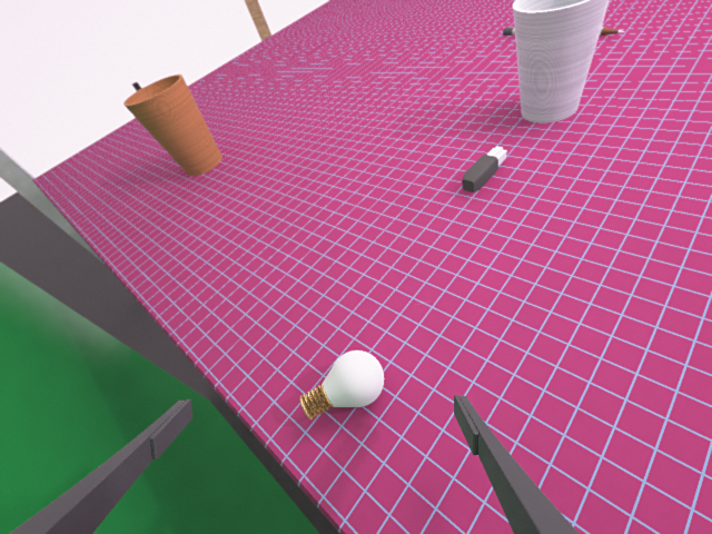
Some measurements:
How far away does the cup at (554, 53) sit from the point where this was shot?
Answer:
It's 27.0 centimeters away.
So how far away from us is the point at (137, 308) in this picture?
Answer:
Roughly 161.9 centimeters from the viewpoint.
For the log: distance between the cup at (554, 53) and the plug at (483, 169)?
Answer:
It's about 10.2 centimeters.
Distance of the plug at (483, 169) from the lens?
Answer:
Around 27.5 centimeters.
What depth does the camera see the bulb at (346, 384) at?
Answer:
I'd estimate 17.6 centimeters.
